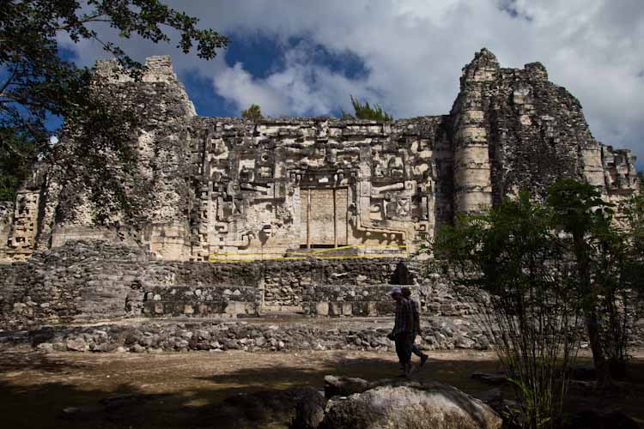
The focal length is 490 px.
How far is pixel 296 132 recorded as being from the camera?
22422mm

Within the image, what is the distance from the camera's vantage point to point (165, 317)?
40.0 ft

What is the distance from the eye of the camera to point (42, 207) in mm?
20828

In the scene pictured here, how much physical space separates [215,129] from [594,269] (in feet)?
63.4

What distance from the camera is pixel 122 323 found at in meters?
10.9

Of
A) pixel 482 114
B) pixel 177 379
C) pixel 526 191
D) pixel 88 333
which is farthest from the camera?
pixel 482 114

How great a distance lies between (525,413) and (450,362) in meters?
4.24

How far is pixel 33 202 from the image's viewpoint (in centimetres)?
2111

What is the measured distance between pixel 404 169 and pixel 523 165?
490 cm

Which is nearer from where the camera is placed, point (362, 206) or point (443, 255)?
point (443, 255)

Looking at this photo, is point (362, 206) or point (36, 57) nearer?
point (36, 57)

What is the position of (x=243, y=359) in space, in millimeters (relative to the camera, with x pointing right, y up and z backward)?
(-1345, -2492, -8359)

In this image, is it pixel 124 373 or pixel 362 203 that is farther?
pixel 362 203

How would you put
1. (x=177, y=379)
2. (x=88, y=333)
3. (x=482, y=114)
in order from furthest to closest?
(x=482, y=114)
(x=88, y=333)
(x=177, y=379)

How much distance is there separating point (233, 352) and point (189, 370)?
6.36ft

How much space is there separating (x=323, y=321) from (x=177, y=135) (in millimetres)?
13278

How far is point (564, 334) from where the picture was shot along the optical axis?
15.3 feet

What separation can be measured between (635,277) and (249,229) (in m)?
16.8

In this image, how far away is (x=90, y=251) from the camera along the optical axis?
15.3 metres

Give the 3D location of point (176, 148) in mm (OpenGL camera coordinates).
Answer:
(-6251, 2858, -20969)

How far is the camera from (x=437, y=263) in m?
5.75

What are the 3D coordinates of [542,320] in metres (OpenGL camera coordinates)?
(2.15, -1.04, -4.77)

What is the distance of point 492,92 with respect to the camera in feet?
71.0
